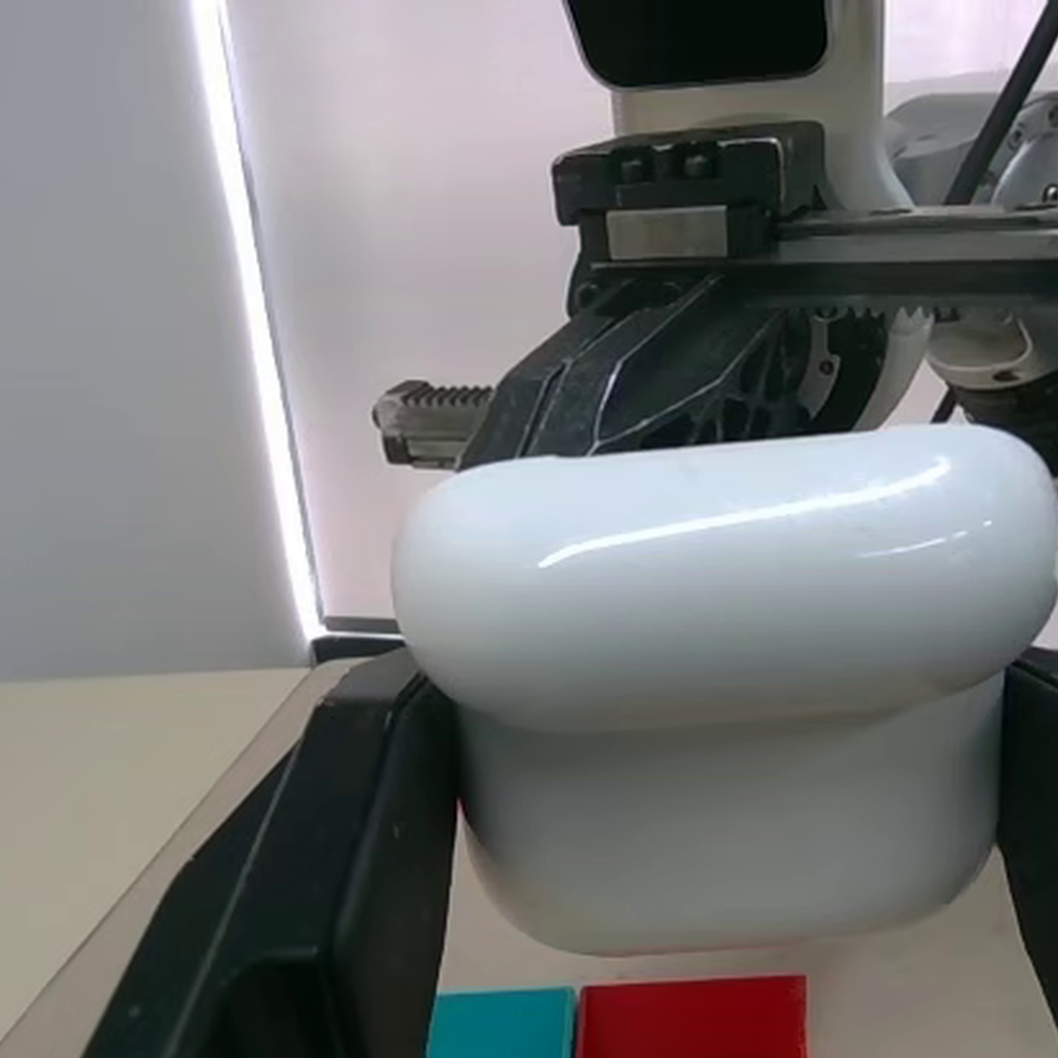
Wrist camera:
From where this photo was taken, how far away is the smooth white rounded plastic case?
a: 0.08m
b: 0.05m
Answer: a: 0.08m
open gripper how much for the smooth white rounded plastic case?
a: 0.05m
b: 0.10m
c: 0.07m
d: 0.15m
Answer: a: 0.05m
